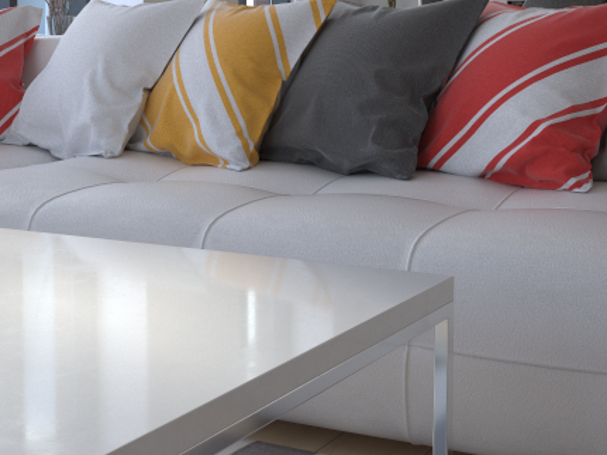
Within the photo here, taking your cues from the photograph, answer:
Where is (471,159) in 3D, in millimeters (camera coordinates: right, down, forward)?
(359, -146, 2685)

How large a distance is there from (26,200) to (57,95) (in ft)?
2.32

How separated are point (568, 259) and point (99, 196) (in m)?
0.99

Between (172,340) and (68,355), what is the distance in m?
0.12

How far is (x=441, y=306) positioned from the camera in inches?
64.7

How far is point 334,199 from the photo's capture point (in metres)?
2.42

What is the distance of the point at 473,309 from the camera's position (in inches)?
81.5

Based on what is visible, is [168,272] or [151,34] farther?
[151,34]

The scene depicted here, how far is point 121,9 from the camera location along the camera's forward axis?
3.25 m

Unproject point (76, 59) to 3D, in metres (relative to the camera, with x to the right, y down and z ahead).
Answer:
(-0.59, -0.43, 3.19)

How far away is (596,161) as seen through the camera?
263 cm

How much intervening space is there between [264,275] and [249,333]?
0.99 feet

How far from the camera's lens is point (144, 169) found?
9.69 ft

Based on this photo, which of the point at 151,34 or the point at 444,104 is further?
the point at 151,34

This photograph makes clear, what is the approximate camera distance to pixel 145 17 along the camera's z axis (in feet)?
10.4

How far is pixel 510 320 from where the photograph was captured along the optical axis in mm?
2042

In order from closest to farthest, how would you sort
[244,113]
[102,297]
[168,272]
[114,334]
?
1. [114,334]
2. [102,297]
3. [168,272]
4. [244,113]

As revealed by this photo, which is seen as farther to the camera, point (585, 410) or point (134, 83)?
point (134, 83)

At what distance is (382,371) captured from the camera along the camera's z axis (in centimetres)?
217

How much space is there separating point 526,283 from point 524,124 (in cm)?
65

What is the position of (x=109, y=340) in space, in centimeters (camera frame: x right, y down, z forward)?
(-21, 12, 135)

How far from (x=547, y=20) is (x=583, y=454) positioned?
3.43 ft

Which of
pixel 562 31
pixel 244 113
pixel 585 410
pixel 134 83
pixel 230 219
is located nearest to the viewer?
pixel 585 410
